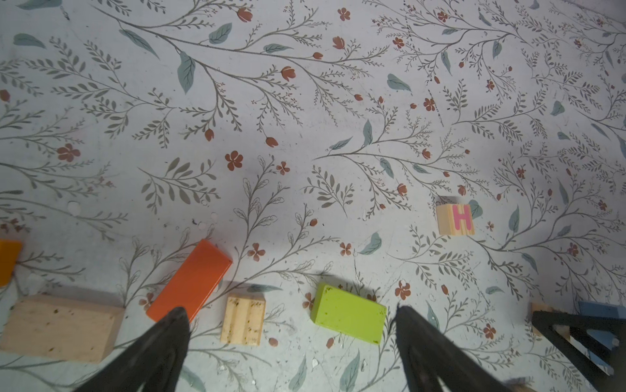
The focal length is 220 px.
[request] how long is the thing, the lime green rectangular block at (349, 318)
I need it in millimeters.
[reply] Approximately 64 millimeters
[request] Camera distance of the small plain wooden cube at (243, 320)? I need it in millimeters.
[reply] Approximately 168 millimeters
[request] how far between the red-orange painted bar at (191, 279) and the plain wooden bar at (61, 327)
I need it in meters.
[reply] Approximately 0.081 meters
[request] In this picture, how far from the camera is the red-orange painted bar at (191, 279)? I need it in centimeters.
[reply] Approximately 16.5 centimeters
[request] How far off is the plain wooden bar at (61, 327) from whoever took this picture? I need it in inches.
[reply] Approximately 5.7 inches
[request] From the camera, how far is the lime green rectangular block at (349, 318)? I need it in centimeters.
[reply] Approximately 18.4 centimeters
